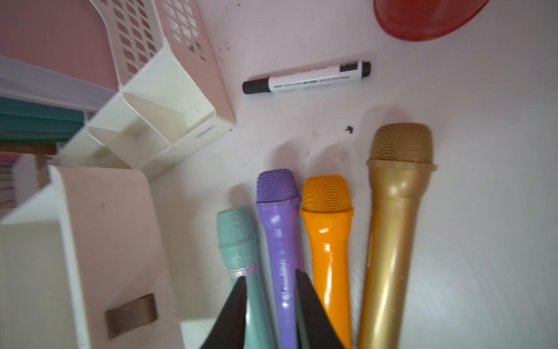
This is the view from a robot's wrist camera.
Question: Looking at this photo, what's the depth of pixel (197,139)?
(A) 9.7 cm (B) 26.3 cm (C) 16.0 cm (D) 43.2 cm
Answer: (B) 26.3 cm

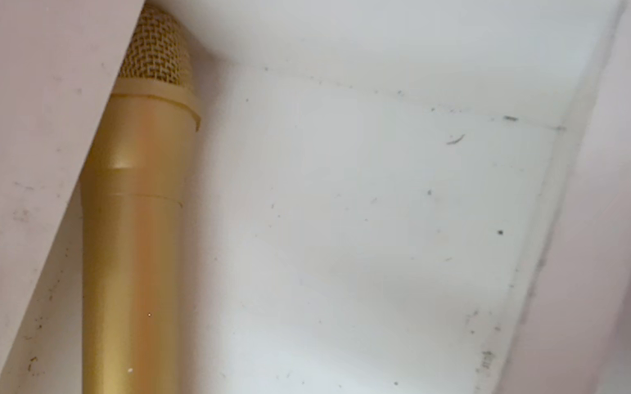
Question: Looking at this photo, what's the depth of pixel (373,226)?
(A) 8.1 cm (B) 19.0 cm (C) 5.3 cm (D) 12.4 cm
Answer: (B) 19.0 cm

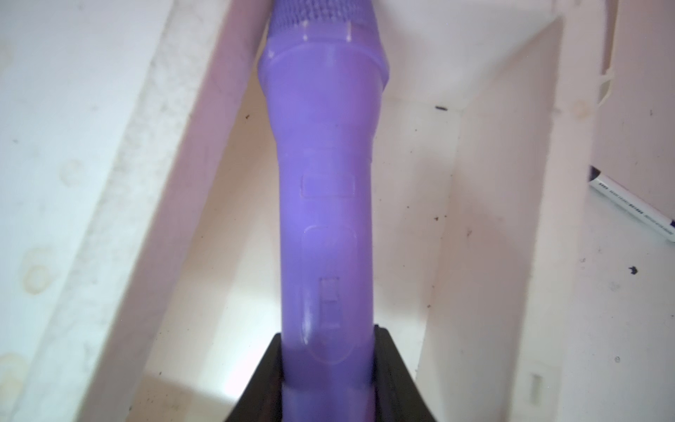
Question: Looking at this photo, what's the depth of pixel (405,391)?
(A) 9.9 cm (B) 15.1 cm (C) 6.5 cm (D) 22.9 cm
Answer: (C) 6.5 cm

